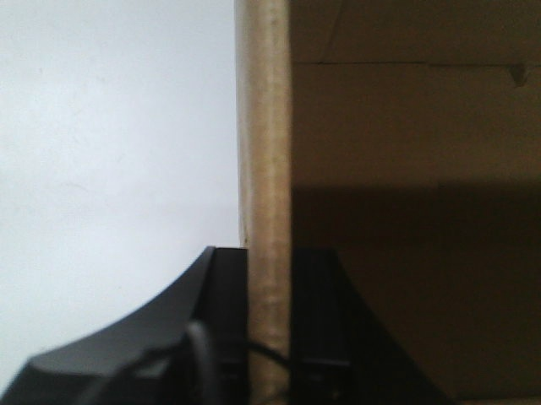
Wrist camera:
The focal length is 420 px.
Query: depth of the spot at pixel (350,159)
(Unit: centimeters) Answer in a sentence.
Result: That's 33.8 centimeters.
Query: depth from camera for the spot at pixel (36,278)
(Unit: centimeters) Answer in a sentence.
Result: It's about 36.8 centimeters away.
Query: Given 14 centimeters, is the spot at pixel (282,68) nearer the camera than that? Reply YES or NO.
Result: YES
